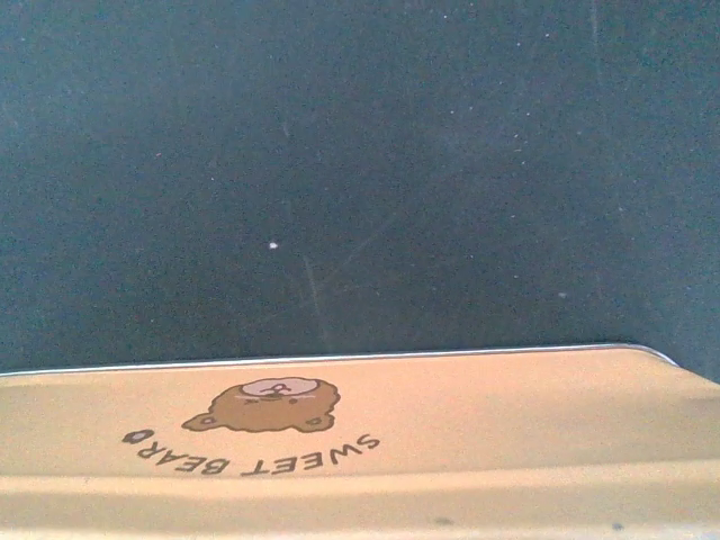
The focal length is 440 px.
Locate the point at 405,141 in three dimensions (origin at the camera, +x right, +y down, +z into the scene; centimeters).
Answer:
(1.1, -2.8, 9.5)

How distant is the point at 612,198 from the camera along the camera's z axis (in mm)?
93

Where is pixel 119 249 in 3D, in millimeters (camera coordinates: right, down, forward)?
(-55, -5, 102)

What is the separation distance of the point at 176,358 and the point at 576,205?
0.10 m

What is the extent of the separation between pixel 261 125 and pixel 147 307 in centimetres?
5.0

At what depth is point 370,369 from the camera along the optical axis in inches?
3.67

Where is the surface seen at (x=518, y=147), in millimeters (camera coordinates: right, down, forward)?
(35, -26, 93)

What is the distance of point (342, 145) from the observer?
0.10 meters

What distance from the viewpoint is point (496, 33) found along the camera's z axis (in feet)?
0.30

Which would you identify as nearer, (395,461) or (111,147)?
(395,461)

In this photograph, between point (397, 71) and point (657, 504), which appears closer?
point (657, 504)

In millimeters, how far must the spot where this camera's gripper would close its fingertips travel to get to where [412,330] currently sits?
23

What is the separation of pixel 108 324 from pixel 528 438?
9.4cm

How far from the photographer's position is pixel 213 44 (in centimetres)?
9.6

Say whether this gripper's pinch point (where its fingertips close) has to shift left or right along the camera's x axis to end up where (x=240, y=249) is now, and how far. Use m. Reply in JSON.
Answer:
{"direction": "left", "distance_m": 0.029}

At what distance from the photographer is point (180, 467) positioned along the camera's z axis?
5.9 cm

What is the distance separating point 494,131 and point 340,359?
60mm

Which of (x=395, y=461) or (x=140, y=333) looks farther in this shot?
(x=140, y=333)

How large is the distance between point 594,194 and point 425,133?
0.125 ft

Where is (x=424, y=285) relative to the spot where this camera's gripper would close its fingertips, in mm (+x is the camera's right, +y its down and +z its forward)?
(13, -30, 2)

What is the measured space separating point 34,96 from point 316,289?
78mm

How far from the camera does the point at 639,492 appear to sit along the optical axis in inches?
1.93

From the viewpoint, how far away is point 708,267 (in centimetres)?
9.3

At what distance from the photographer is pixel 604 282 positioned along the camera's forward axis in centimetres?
9.5
